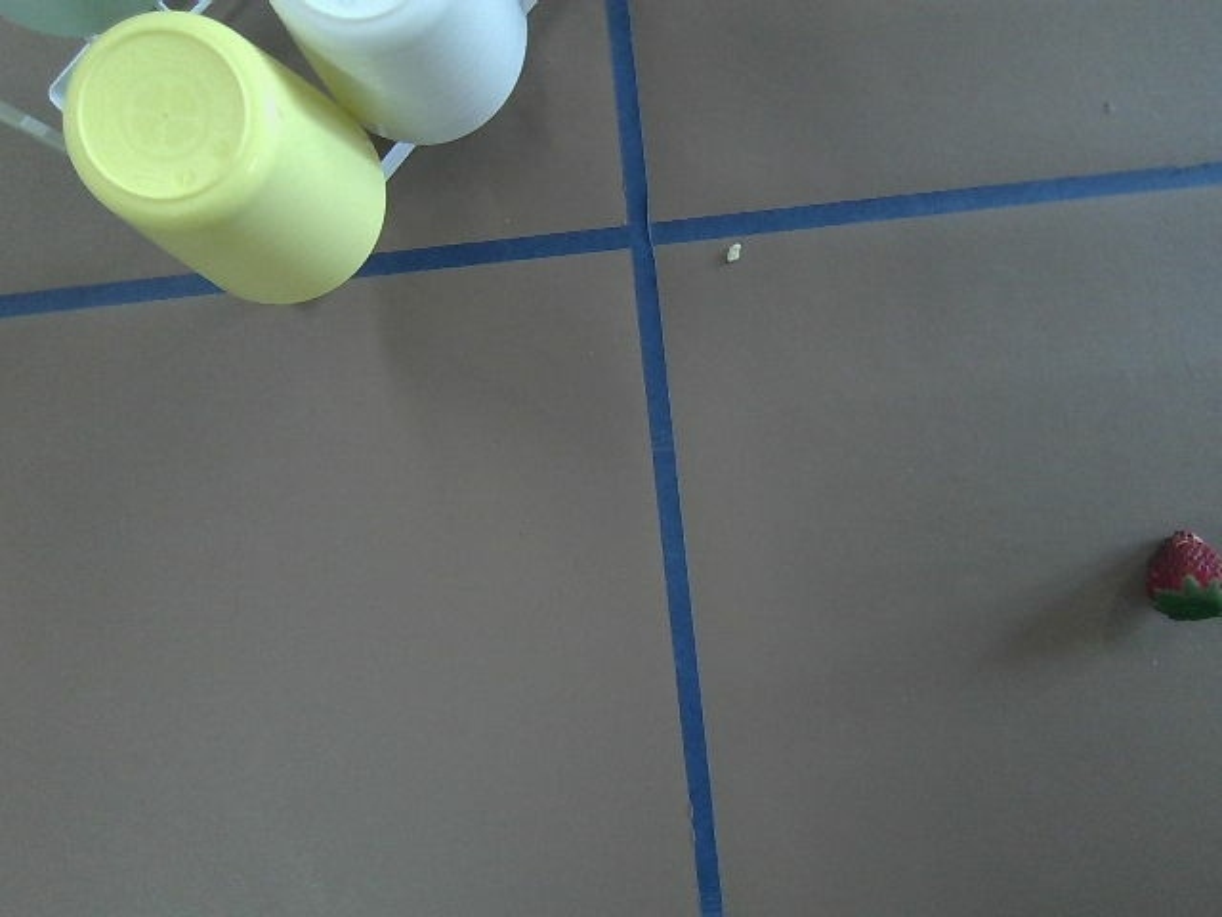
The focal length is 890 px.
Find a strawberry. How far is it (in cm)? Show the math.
Pixel: (1186, 568)
Edge pixels: (1183, 532), (1183, 619)
Span in pixels = 619 − 532 = 87 px
True span ≈ 3.7 cm
Depth = focal length × true span ÷ span in pixels = 890 × 3.7 ÷ 87 = 37.9 cm
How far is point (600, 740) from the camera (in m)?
0.387
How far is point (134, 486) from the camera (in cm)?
38.6
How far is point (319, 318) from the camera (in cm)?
38.3
